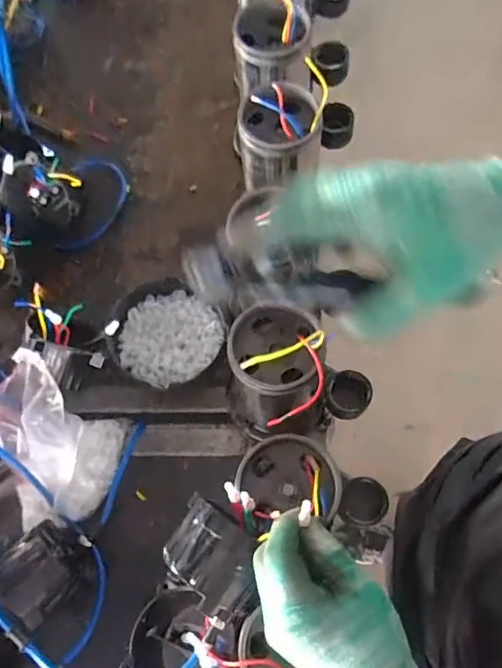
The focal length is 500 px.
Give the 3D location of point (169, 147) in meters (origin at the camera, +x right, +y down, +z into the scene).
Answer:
(-0.117, -0.261, 0.788)

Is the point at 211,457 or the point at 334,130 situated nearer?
the point at 211,457

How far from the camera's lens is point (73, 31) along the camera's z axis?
951mm

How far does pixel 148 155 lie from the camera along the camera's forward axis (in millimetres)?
787

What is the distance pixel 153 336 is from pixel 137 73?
480mm

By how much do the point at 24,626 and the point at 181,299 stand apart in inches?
16.03

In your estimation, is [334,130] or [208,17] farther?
[208,17]

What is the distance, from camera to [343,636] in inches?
11.37

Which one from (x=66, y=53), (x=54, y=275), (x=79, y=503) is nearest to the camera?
(x=79, y=503)

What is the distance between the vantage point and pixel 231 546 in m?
0.363

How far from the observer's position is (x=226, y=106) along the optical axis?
2.677 feet

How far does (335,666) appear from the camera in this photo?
288mm

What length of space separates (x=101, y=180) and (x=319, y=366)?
0.503m

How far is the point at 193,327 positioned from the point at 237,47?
0.324 m

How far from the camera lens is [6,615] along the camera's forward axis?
17.88 inches

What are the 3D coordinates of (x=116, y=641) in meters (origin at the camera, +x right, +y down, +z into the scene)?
(-0.143, 0.329, 0.490)

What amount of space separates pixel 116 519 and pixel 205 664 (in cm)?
24.1

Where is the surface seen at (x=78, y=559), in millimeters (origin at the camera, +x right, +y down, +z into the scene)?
(-185, 246, 511)

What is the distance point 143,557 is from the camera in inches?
21.39

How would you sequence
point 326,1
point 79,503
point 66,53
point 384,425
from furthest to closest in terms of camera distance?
point 384,425
point 66,53
point 326,1
point 79,503

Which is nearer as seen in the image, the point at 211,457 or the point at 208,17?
the point at 211,457

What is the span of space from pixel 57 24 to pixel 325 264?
2.832ft

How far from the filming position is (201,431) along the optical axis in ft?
2.020
